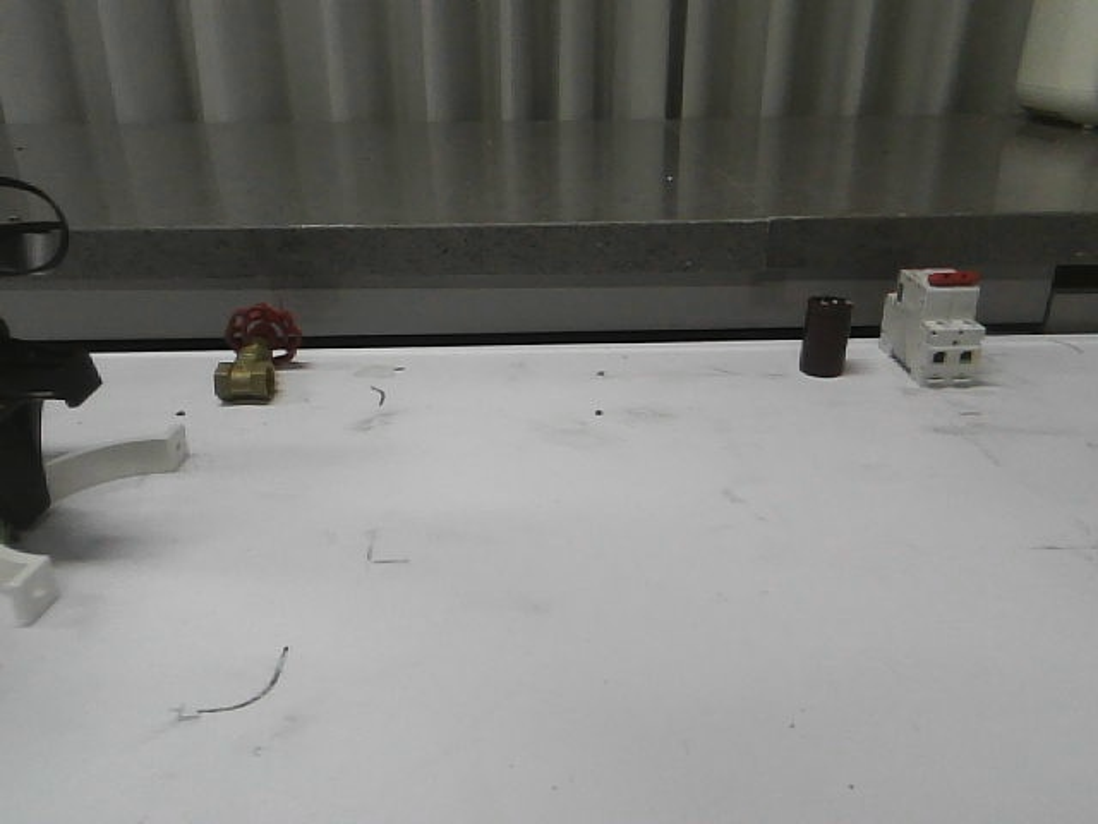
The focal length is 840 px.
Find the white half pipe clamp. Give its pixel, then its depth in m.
(67, 474), 0.449 m
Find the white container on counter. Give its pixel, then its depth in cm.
(1057, 69), 101.2 cm
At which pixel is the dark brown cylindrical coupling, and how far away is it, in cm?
(824, 349), 57.9 cm
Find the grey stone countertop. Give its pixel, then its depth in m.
(143, 201), 1.263 m
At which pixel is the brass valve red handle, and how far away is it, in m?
(261, 335), 0.599 m
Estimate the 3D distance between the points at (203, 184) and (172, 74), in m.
0.16
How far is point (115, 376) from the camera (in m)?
0.62
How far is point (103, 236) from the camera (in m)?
0.62
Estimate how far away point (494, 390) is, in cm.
58.8
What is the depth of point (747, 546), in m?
0.41
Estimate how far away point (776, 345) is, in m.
0.64
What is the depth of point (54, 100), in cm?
122.8
